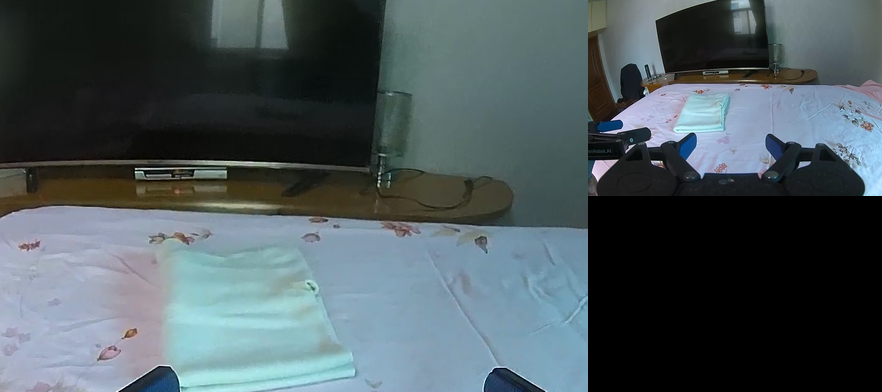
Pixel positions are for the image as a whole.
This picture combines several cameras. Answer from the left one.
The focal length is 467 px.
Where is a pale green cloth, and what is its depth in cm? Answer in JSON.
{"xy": [251, 321], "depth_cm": 49.7}
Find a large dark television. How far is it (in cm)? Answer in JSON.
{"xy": [184, 48], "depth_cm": 108.3}
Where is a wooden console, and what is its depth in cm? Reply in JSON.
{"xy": [210, 194], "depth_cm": 117.8}
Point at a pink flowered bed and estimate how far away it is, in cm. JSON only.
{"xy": [520, 302], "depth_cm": 62.0}
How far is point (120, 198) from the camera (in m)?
1.127
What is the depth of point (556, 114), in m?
1.449
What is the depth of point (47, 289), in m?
0.526
